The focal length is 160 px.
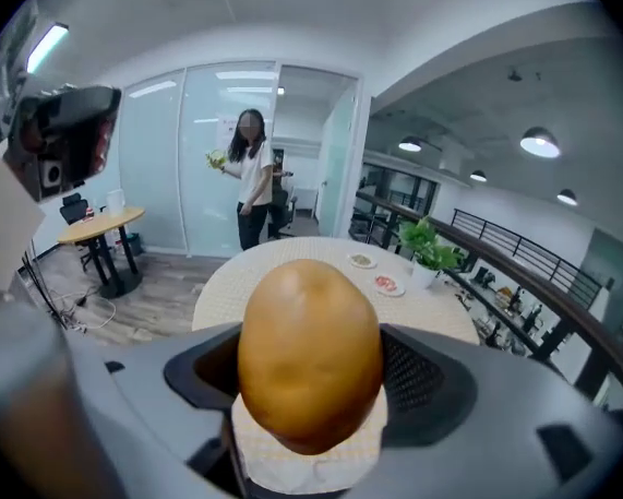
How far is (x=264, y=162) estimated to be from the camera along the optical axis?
133.7cm

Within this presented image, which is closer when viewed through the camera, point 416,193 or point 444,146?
point 444,146

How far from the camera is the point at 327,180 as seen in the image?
101.07 inches

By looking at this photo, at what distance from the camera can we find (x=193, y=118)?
4.356ft

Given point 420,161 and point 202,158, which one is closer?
point 202,158

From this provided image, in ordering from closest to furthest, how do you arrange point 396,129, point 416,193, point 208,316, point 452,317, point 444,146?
point 208,316 < point 452,317 < point 444,146 < point 396,129 < point 416,193

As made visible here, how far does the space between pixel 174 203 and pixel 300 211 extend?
3277mm

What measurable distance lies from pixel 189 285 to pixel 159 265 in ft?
2.449

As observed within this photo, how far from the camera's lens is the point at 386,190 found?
6.030 m

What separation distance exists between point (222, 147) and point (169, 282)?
5.377 ft

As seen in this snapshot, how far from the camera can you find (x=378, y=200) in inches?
67.23

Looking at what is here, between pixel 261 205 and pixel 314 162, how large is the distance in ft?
10.742

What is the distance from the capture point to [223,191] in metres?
1.748

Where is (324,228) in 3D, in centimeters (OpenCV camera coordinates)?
(21.0, -33.3, 260.9)

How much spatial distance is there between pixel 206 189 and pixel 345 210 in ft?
5.631

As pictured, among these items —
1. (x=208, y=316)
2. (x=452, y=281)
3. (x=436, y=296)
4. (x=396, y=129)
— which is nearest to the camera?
(x=208, y=316)

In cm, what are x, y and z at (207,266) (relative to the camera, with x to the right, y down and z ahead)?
(-132.7, 22.8, 190.3)

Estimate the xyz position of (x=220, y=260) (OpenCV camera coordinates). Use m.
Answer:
(-1.231, 0.152, 2.074)

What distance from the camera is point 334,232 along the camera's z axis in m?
2.137

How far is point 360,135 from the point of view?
5.363 ft

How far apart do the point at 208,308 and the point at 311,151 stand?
456.0 centimetres

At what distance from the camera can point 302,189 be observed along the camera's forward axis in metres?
4.314

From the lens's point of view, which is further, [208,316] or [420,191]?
[420,191]
